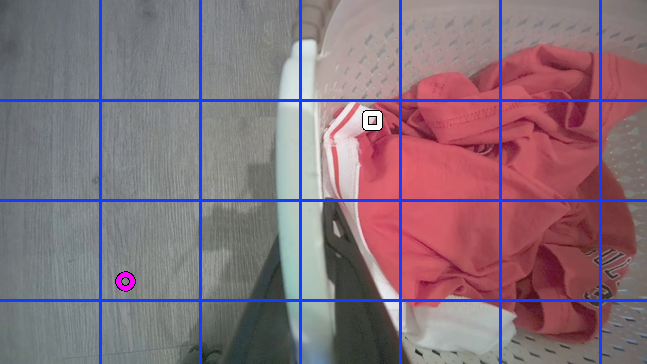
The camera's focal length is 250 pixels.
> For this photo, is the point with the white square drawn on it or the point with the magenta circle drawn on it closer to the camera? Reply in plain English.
The closer one is the point with the white square drawn on it.
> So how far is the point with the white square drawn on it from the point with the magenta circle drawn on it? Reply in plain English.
Straight line: 0.378 m.
